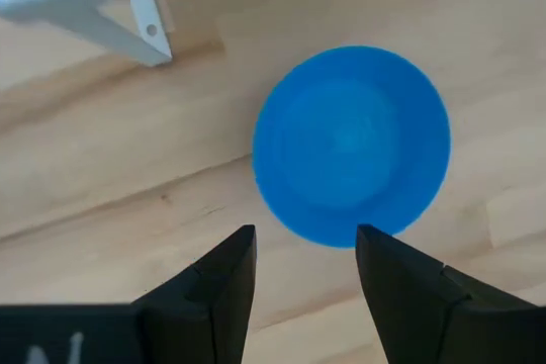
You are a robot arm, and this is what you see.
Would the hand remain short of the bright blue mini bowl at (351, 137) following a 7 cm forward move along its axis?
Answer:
yes
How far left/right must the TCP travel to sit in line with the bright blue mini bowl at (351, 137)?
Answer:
Probably 4.1 cm to the right.
